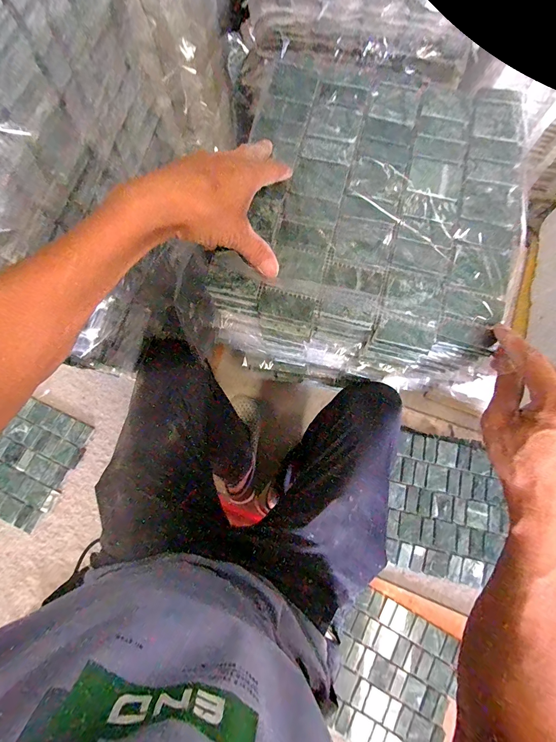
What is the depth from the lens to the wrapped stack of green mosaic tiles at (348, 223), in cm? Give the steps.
Opposite edges: (334, 61), (334, 382)
Real span across the view ≈ 38.3 cm
Span in pixels = 382 - 61 = 321 px
Focal length ≈ 320 px
Depth = focal length × real span / span in pixels = 320 × 38.3 / 321 = 38.2 cm
